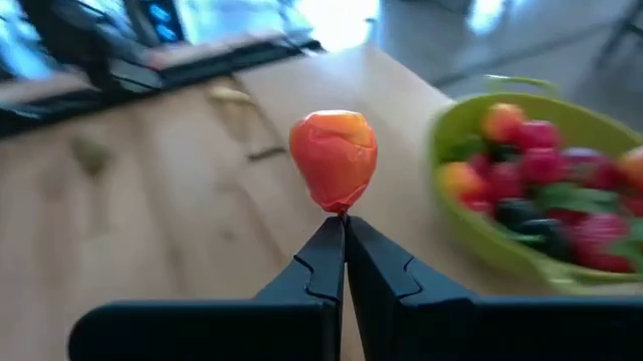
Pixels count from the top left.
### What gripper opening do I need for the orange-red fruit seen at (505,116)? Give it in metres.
Approx. 0.025 m.

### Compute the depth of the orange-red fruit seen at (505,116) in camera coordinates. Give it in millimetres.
Approx. 239 mm.

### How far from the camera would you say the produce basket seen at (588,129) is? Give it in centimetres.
Approx. 23.9 cm.

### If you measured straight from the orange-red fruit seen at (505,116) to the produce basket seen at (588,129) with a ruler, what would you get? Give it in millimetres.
Approx. 62 mm.

